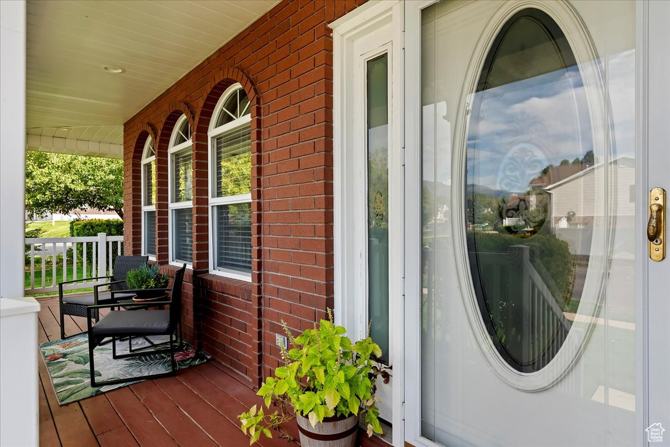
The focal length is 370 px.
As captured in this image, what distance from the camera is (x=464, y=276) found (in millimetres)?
1631

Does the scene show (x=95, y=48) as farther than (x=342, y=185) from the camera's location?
Yes

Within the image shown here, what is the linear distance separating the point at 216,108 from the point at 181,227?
1.61 meters

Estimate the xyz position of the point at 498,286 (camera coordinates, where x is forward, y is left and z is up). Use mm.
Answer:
(1527, -677, -259)

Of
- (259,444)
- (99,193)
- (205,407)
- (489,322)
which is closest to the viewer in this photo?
(489,322)

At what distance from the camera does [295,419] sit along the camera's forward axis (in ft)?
7.68

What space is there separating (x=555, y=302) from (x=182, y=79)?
4007 millimetres

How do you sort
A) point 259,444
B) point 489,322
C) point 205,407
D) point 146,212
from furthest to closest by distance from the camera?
1. point 146,212
2. point 205,407
3. point 259,444
4. point 489,322

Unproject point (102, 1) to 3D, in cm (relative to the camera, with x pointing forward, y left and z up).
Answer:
(253, 159, 151)

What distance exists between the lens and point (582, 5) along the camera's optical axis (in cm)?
128

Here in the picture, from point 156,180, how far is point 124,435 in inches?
129

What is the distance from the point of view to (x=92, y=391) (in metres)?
2.73

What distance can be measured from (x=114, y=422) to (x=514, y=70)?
9.62 feet

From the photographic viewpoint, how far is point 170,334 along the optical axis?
3.02 meters

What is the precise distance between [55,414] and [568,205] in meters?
3.19

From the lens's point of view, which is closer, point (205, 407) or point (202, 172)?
point (205, 407)

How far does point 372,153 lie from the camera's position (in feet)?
7.14

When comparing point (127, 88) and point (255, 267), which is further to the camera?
point (127, 88)

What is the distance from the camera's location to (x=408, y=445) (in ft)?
5.83

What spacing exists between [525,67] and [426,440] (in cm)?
166

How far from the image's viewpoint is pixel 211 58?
344 cm

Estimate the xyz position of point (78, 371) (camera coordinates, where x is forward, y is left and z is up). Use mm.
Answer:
(3139, 2177, -1258)

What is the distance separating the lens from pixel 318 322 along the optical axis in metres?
2.25
